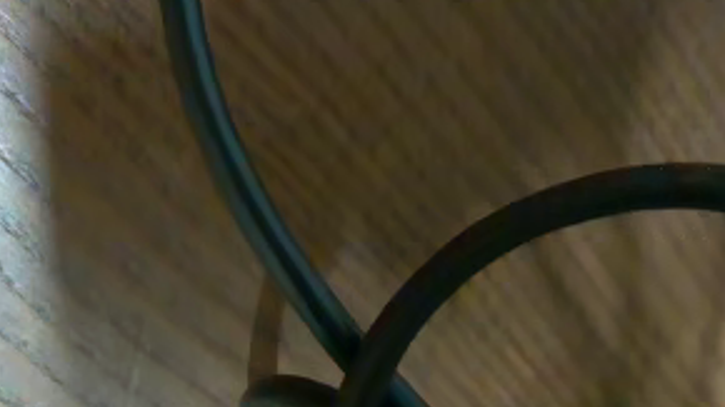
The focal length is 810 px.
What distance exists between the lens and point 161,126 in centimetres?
11.1

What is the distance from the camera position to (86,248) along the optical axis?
112 millimetres

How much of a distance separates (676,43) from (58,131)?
0.09 metres

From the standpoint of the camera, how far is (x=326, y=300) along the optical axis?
119 mm

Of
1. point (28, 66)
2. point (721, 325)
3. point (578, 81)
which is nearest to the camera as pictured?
point (28, 66)

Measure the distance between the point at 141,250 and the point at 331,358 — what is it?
0.04 meters

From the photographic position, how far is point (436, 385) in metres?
0.14

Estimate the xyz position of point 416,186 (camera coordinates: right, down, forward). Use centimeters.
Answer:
(0.8, -0.2, 12.5)

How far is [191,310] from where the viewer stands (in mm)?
120

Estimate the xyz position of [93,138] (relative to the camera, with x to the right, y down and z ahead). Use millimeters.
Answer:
(-36, -9, 109)

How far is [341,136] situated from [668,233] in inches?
2.41

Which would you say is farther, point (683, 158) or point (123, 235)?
point (683, 158)

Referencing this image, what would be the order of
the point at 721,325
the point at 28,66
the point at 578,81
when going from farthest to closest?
the point at 721,325 > the point at 578,81 > the point at 28,66

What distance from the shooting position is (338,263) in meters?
0.12

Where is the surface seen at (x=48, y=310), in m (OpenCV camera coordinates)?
(-0.045, 0.015, 0.113)

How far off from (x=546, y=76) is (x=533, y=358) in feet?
0.16

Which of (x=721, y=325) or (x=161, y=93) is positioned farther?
(x=721, y=325)

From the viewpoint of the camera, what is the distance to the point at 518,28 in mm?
122

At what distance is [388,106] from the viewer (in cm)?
12.0

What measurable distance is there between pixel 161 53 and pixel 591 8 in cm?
6.3

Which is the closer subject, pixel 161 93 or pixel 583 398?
pixel 161 93

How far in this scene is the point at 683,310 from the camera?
0.484 feet
